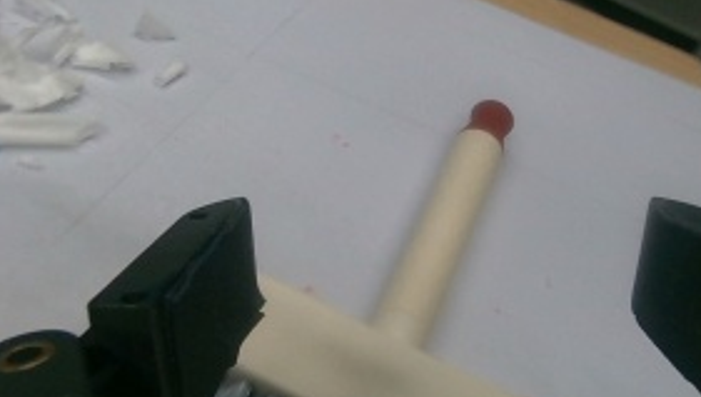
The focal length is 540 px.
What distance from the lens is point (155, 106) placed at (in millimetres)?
248

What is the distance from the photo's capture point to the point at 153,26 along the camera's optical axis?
0.283 meters

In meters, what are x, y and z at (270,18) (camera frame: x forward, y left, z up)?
(0.308, 0.043, 0.099)

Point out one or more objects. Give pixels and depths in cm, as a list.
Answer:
- brush (425, 375): 16.3 cm

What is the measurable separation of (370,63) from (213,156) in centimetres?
10.9

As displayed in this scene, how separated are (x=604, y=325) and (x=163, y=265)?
19.6 centimetres

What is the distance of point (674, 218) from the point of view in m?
0.083

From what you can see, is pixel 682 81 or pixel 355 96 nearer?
pixel 355 96

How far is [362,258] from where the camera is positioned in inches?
8.44

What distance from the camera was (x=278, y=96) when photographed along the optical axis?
26.8cm

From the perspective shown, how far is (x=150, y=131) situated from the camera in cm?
23.7

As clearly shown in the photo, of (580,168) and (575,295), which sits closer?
(575,295)

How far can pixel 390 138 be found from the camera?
263 millimetres

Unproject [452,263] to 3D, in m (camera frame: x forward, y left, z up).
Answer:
(0.217, -0.042, -0.026)

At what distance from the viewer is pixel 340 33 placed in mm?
312

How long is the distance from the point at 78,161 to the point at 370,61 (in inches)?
6.04

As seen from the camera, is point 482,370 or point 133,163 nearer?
point 482,370

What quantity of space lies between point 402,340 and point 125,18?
0.213m
